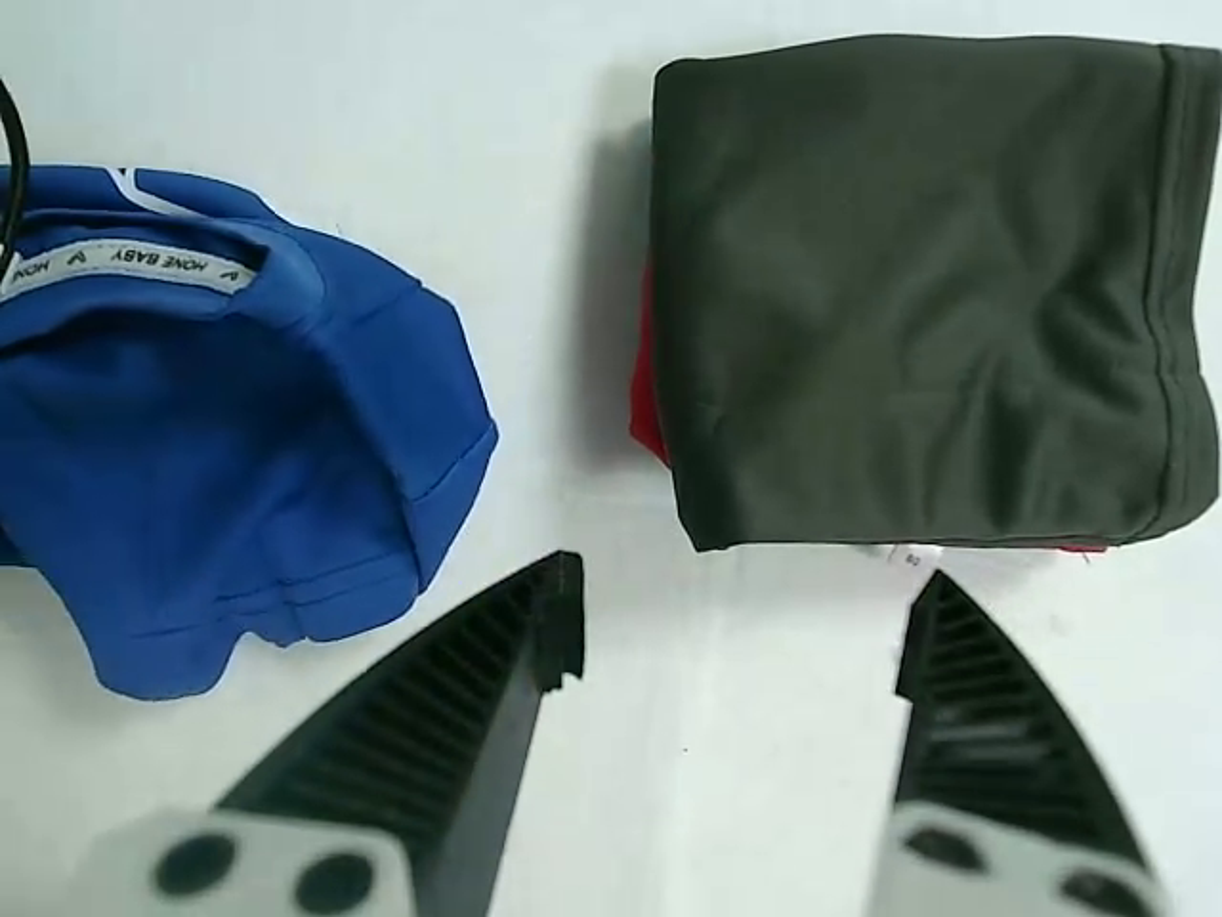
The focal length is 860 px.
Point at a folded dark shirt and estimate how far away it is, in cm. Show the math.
Pixel: (917, 287)
Endpoints: (935, 36), (937, 543)
Size in pixels = √((937 − 935)² + (543 − 36)²) = 507 px
Real size ≈ 15.1 cm
Depth = focal length × real size / size in pixels = 860 × 15.1 / 507 = 25.6 cm
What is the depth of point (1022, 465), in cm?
24.8
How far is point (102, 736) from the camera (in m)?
0.258
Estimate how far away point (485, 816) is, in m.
0.096
